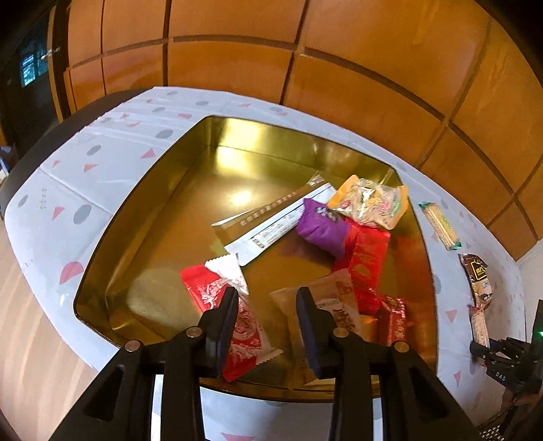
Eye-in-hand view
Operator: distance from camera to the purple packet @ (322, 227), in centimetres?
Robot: The depth is 18.6 centimetres.
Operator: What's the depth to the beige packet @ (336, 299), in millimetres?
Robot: Approximately 156 millimetres.
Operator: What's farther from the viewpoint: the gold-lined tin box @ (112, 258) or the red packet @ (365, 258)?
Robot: That's the red packet.
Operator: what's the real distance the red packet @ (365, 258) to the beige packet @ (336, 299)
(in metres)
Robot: About 0.062 metres, straight-line.
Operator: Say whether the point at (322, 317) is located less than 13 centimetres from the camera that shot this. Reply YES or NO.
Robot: YES
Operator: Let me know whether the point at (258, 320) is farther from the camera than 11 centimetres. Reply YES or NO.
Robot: YES
